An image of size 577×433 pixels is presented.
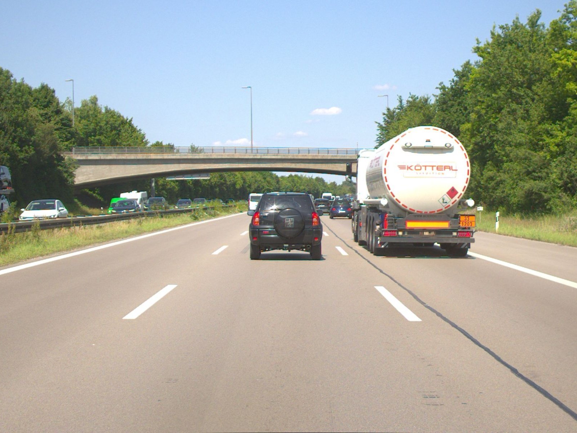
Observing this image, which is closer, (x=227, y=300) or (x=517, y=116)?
(x=227, y=300)

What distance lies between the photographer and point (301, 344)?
12.7 meters

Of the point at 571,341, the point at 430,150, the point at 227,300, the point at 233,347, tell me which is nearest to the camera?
the point at 233,347

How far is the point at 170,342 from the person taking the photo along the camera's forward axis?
1281 centimetres

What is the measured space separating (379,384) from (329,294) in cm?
902

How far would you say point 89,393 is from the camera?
31.3ft

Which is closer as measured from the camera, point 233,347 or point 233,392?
point 233,392

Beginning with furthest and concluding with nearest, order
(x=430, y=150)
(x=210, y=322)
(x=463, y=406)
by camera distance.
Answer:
(x=430, y=150) > (x=210, y=322) > (x=463, y=406)

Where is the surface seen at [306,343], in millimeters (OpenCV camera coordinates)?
(190, 1323, 13005)

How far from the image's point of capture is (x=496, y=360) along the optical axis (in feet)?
38.3

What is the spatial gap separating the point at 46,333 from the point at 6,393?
4180 mm

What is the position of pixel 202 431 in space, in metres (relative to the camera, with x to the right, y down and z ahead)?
(-0.56, 1.40, 8.10)

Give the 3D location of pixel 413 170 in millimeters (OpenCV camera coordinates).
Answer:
(3122, -1135, 30756)

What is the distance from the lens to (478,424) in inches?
331

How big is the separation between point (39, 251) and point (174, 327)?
1688 centimetres

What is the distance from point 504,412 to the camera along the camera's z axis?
29.1 ft

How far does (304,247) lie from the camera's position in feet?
93.4

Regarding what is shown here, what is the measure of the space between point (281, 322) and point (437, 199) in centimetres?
1630

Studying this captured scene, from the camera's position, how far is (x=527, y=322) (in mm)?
15426

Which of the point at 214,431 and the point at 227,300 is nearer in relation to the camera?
the point at 214,431

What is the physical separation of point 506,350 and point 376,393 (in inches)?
126

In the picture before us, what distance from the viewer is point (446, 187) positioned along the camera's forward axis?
30676 mm

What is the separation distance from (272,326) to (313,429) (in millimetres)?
6320
